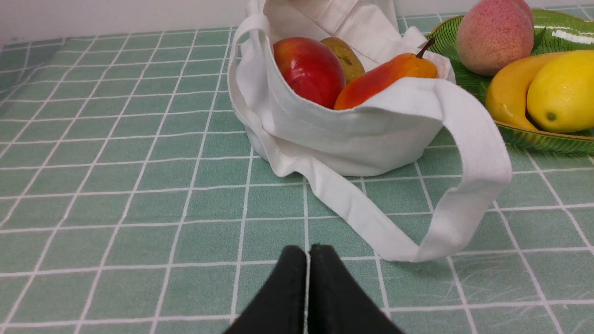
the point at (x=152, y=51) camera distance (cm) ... 56
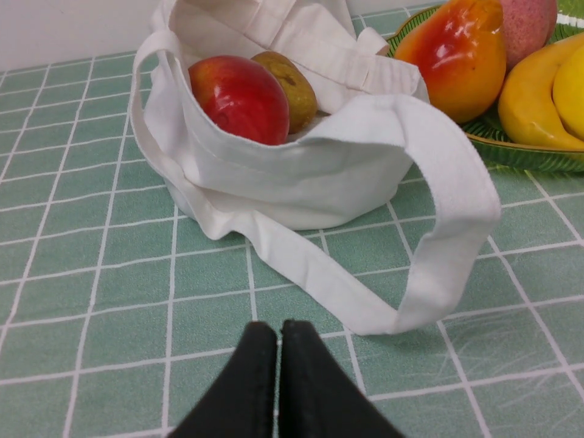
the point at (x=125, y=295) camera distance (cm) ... 33
